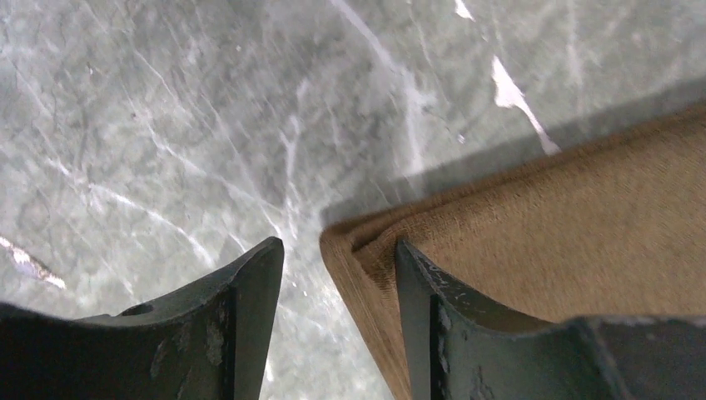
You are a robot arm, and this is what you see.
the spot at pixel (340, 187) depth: 6.4 inches
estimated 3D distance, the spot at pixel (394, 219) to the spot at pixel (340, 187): 1.1 inches
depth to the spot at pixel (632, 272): 7.0 inches
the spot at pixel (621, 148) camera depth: 6.0 inches
